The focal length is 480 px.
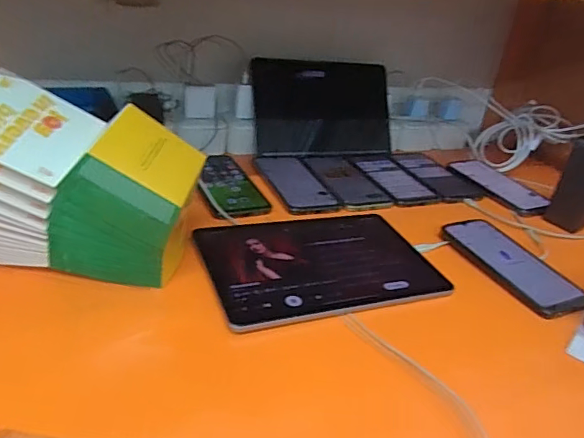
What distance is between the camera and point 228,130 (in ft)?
2.523

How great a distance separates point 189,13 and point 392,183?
408mm

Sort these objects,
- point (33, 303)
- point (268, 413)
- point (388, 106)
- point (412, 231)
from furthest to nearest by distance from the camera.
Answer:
point (388, 106)
point (412, 231)
point (33, 303)
point (268, 413)

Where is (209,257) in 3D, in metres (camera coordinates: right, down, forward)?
(-0.085, 0.039, 0.496)

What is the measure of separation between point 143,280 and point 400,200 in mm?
386

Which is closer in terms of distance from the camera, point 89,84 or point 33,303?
point 33,303

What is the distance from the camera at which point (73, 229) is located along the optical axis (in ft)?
1.426

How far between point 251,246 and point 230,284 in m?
0.071

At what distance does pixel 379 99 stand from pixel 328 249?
1.317 feet

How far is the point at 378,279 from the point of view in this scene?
19.91 inches

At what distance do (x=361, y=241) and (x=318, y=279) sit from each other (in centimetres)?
10.9

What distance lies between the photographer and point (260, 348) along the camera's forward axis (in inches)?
16.62

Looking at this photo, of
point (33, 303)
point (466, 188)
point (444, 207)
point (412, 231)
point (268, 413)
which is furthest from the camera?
point (466, 188)

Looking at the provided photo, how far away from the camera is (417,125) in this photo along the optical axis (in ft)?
2.910

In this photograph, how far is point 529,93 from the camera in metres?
0.967

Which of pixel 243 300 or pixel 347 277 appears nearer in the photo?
pixel 243 300

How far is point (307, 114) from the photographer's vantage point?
0.794 meters

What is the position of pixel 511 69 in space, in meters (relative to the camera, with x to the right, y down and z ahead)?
(0.449, -0.305, 0.981)

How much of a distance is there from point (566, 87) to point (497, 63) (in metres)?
0.149

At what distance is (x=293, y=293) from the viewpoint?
467 mm

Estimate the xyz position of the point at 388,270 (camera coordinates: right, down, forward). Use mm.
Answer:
(105, 56, 522)

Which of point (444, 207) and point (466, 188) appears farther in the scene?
point (466, 188)

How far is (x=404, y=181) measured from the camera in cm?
72.9
